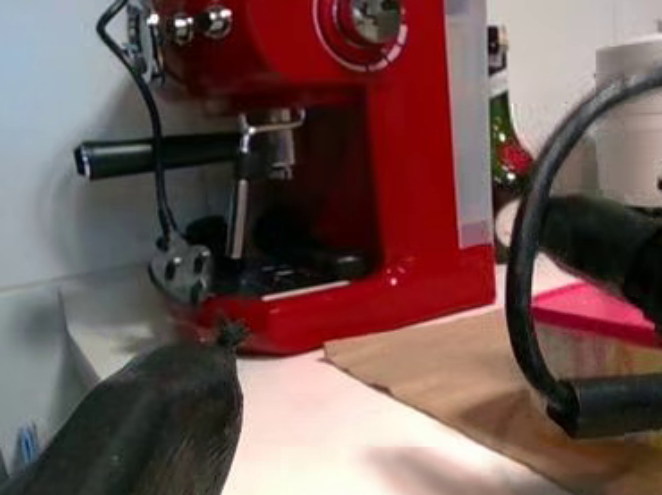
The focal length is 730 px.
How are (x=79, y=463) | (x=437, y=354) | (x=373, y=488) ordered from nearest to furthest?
(x=79, y=463), (x=373, y=488), (x=437, y=354)

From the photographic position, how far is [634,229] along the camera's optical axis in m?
0.225

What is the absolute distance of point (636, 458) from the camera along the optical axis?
0.974 ft

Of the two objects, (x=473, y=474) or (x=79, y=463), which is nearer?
(x=79, y=463)

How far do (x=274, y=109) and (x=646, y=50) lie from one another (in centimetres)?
40.1

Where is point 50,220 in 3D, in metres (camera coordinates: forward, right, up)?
(0.660, -0.240, 0.022)

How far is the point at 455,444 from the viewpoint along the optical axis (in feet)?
1.126

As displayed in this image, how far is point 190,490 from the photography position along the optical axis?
0.267 feet

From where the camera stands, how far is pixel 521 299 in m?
0.175

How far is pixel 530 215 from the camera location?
18.6 cm

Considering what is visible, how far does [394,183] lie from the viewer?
1.806ft

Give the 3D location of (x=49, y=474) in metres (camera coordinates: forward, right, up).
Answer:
(0.067, -0.025, -0.020)

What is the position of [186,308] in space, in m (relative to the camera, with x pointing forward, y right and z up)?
(0.551, -0.105, -0.046)

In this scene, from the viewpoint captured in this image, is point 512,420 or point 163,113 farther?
point 163,113

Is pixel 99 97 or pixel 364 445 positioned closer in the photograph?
pixel 364 445

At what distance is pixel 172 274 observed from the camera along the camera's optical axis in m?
0.535

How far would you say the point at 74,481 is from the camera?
6.5 cm

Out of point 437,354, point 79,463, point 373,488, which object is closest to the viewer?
point 79,463

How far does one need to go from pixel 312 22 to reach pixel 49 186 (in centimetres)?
29.2

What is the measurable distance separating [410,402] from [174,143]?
0.932 ft

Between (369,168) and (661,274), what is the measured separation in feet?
1.139

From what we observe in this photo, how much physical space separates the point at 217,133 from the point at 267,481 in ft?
1.082
